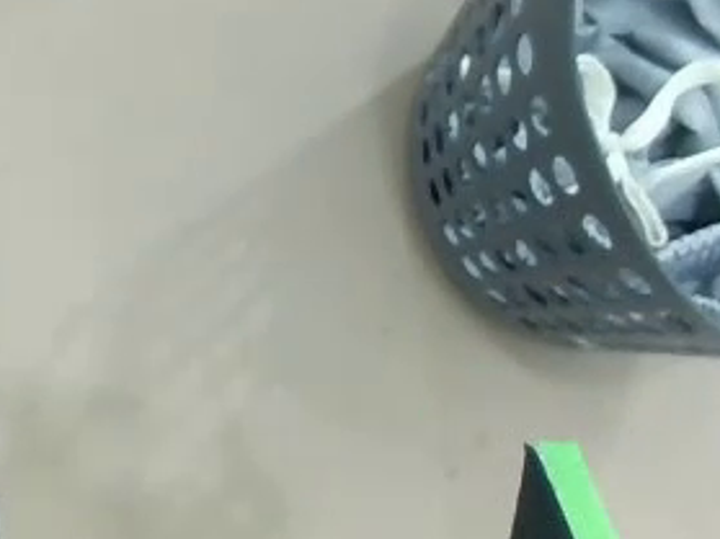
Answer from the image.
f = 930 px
The camera sees the point at 569,339 at a depth of 18.6 inches.
The picture puts the basket at pixel 517,168 at a depth of 13.9 inches.
The point at 313,442 is at a depth of 18.0 inches.
The distance from the camera to the point at 236,119 comes out to 18.4 inches.
